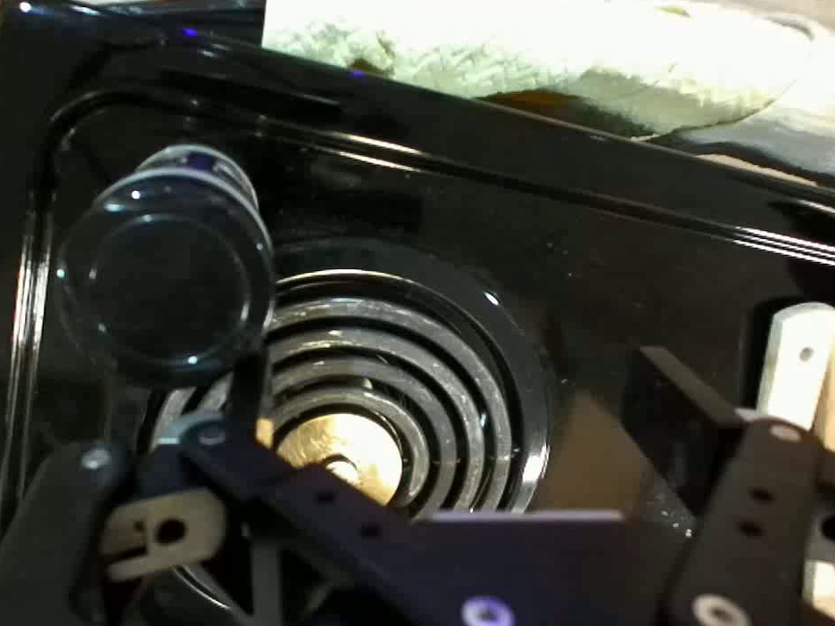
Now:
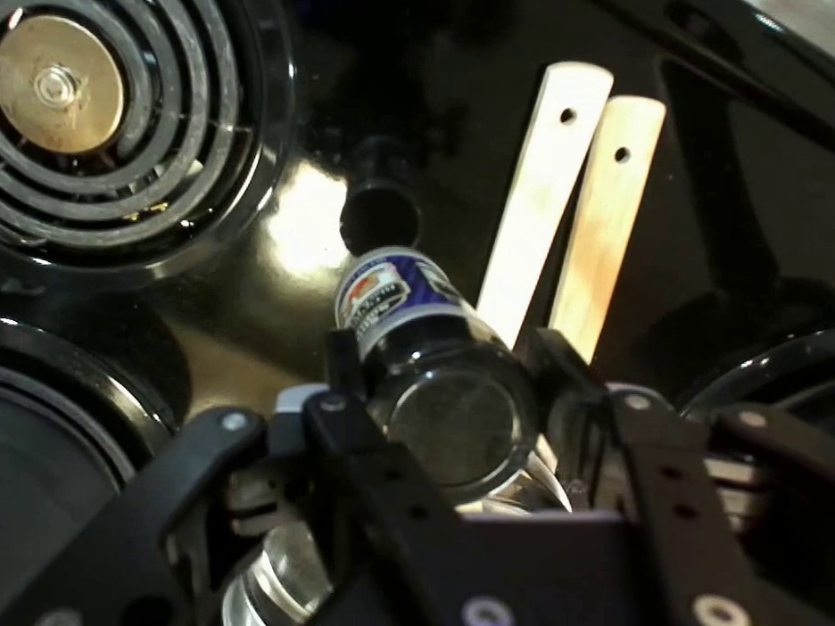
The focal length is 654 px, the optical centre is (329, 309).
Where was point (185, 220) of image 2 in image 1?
hidden
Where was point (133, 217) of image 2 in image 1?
hidden
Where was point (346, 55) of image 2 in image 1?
[590, 356]
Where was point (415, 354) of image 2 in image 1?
moved
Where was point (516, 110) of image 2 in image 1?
[748, 354]
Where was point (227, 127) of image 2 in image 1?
[504, 458]
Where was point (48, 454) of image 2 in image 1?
out of view
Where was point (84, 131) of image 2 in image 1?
hidden
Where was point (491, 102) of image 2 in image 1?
[725, 356]
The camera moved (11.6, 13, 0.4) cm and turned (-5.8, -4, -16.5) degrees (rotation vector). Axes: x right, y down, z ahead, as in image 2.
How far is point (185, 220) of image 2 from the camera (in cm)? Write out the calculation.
In image 1: hidden, so can't triangulate
Depth ≈ 29.3 cm
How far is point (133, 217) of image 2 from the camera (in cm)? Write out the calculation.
In image 1: hidden, so can't triangulate
Depth ≈ 29.1 cm
